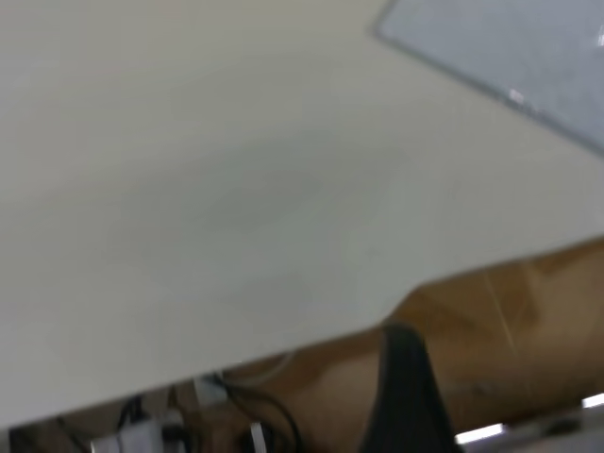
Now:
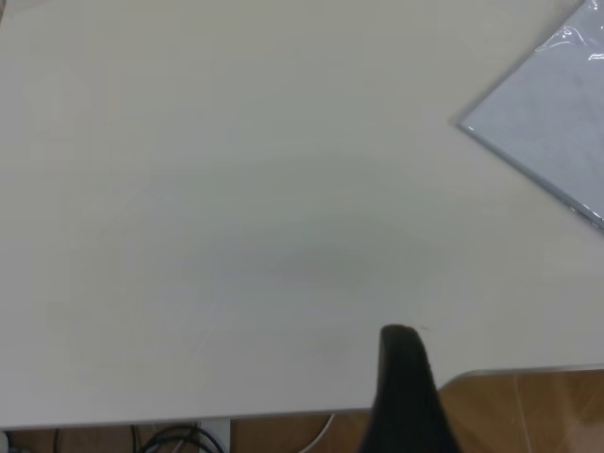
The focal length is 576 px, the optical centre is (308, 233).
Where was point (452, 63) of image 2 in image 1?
out of view
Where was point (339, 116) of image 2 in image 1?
[250, 45]
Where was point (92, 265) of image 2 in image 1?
[29, 256]
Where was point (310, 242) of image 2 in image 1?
[248, 187]
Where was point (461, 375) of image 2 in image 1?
[416, 287]
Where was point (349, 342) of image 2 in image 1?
[306, 279]
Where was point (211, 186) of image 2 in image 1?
[133, 148]
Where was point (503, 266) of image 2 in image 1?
[440, 173]
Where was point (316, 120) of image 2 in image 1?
[227, 54]
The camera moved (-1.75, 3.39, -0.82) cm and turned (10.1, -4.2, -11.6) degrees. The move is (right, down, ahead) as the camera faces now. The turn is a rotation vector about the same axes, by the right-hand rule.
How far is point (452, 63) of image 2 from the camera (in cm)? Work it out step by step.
Same point in image 1: out of view, so can't triangulate
Estimated depth ≈ 59.3 cm
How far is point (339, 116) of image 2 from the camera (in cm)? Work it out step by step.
Same point in image 1: (250, 45)
Lens distortion: small
Without the rotation = (250, 45) rotated by (-10.1, 4.2, 11.6) degrees = (321, 149)
Disparity in y = 149 − 116 = 33 px
Pixels from centre = 149 − 233 = -84 px
Depth = (focal length × move down − pixels from centre × move ahead) ÷ disparity = (576 × 3.39 − (-84) × (-0.82)) ÷ 33 = (1952.64 − 68.88) ÷ 33 = 1883.76 ÷ 33 = 57.1 cm
